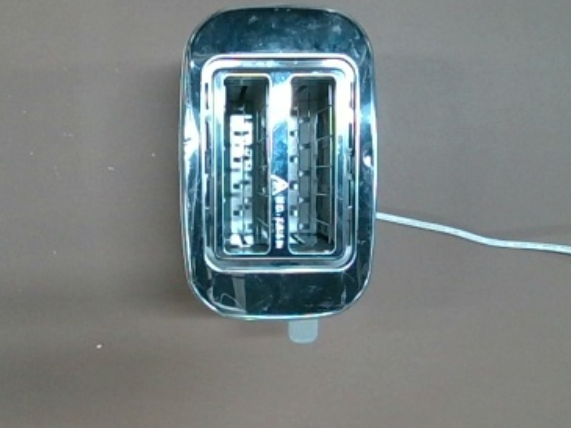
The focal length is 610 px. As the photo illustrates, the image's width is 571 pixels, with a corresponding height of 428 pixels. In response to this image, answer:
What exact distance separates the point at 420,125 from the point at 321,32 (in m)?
0.23

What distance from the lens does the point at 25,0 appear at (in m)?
0.62

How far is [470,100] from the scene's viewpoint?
2.205ft

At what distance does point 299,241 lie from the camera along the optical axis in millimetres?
492

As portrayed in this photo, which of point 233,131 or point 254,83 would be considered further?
point 233,131

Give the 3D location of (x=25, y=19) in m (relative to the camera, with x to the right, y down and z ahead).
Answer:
(-0.274, -0.206, 0.617)

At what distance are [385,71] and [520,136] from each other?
0.16 meters

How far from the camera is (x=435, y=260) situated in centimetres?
67.8

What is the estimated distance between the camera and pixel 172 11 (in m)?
0.63

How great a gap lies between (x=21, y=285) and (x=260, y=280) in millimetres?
310

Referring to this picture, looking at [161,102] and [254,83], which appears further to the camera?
[161,102]

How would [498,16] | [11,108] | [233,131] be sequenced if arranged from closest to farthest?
1. [233,131]
2. [11,108]
3. [498,16]

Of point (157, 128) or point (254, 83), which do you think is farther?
point (157, 128)

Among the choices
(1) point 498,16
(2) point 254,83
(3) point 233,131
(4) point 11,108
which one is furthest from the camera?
(1) point 498,16

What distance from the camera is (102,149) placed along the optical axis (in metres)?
0.63

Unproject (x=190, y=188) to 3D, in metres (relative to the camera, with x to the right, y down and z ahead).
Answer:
(-0.075, -0.020, 0.468)

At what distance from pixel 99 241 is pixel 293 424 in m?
0.29

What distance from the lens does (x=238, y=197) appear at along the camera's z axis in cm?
55.7

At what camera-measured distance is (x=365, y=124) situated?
48.0cm

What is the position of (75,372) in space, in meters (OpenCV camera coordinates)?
(-0.231, 0.175, 0.644)

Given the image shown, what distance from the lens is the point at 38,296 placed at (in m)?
0.63

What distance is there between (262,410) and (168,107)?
0.35 metres

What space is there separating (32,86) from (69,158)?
86 millimetres
